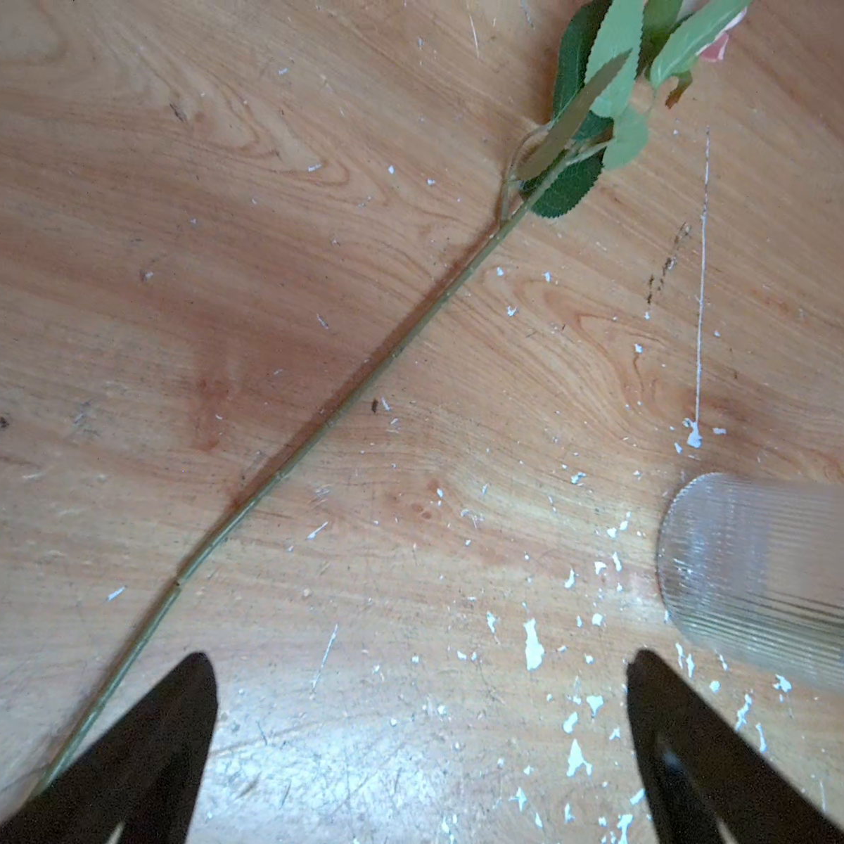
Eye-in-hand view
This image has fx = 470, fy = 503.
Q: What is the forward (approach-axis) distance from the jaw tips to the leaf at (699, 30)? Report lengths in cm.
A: Around 19.4 cm forward.
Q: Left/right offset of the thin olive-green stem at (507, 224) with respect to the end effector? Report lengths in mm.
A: Should be 43 mm to the right.
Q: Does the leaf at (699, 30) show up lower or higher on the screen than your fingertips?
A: In the picture, the leaf at (699, 30) appears higher than the fingertips.
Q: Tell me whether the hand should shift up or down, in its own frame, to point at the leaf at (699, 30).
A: Move up.
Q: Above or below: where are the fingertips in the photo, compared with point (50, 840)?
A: In the photo, the fingertips are above point (50, 840).
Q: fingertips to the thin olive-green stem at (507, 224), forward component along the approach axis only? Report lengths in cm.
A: Looks like 16.4 cm.
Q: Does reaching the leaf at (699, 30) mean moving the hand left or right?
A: For the leaf at (699, 30), it's right.
